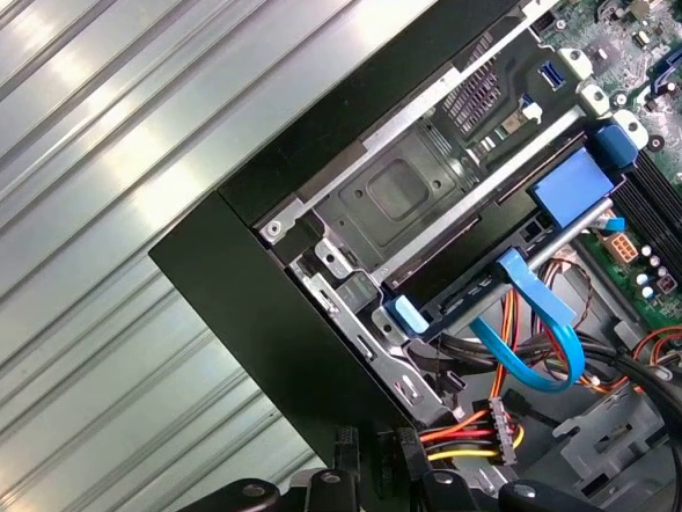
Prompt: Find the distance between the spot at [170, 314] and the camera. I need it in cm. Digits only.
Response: 34.7

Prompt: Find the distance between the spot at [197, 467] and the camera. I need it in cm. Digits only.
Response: 34.7

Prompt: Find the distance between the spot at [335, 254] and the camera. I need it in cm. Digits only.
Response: 18.2

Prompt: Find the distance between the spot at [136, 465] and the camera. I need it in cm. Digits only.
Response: 34.9

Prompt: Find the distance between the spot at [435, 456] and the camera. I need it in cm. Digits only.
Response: 16.2

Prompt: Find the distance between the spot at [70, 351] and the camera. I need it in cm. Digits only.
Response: 35.0

